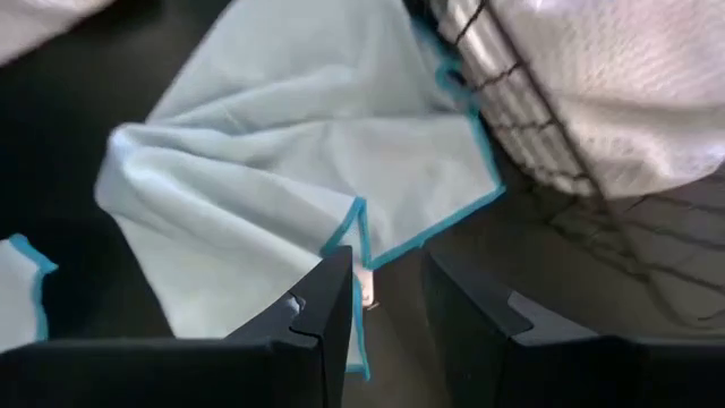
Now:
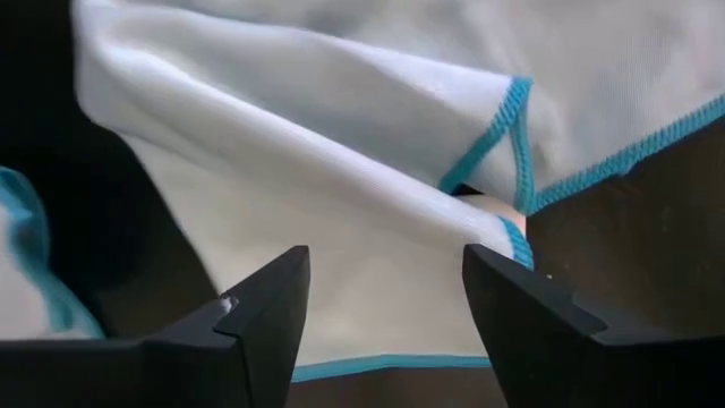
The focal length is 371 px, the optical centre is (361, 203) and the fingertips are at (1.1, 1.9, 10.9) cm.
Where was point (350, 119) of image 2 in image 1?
[270, 213]
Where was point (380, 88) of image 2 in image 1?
[286, 199]
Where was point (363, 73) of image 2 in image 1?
[277, 191]
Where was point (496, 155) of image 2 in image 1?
[349, 237]
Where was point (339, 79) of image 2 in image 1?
[264, 194]
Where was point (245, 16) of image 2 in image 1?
[212, 156]
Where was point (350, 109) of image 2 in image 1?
[270, 207]
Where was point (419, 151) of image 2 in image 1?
[308, 232]
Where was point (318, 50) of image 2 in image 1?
[252, 177]
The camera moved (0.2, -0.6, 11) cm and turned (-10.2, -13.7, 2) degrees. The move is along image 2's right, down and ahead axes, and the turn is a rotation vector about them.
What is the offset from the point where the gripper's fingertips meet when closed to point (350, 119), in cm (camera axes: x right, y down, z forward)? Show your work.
Same point in image 1: (270, 213)
Lens distortion: small
With the camera's turn undone = (270, 213) rotated by (10.2, 13.7, -2) degrees = (359, 148)
Shift in y = 148 - 119 = 29 px
Pixels from centre = 148 - 203 = -55 px
Depth = (focal length × move down - pixels from centre × move ahead) / shift = (371 × (-0.6) - (-55) × 11) / 29 = (-222.6 - (-605)) / 29 = 382.4 / 29 = 13.2 cm
Right of the camera = (x - centre x) × depth / focal length = (350 - 361) × 13.2 / 371 = -0.4 cm
Down from the camera = (y - centre y) × depth / focal length = (119 - 203) × 13.2 / 371 = -3.0 cm
From the fingertips = (right, down, depth) - fingertips = (-0.4, -3.0, 13.2) - (1.1, 1.9, 10.9) = (-1.5, -4.9, 2.3) cm
Between the fingers? no
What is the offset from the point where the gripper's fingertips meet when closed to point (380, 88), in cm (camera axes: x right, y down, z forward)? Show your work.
Same point in image 1: (286, 199)
Lens distortion: small
With the camera's turn undone = (286, 199) rotated by (10.2, 13.7, -2) degrees = (374, 134)
Shift in y = 134 - 88 = 46 px
Pixels from centre = 134 - 203 = -69 px
Depth = (focal length × move down - pixels from centre × move ahead) / shift = (371 × (-0.6) - (-69) × 11) / 46 = (-222.6 - (-759)) / 46 = 536.4 / 46 = 11.7 cm
Right of the camera = (x - centre x) × depth / focal length = (380 - 361) × 11.7 / 371 = 0.6 cm
Down from the camera = (y - centre y) × depth / focal length = (88 - 203) × 11.7 / 371 = -3.6 cm
From the fingertips = (right, down, depth) - fingertips = (0.6, -3.6, 11.7) - (1.1, 1.9, 10.9) = (-0.5, -5.5, 0.8) cm
Between the fingers? no
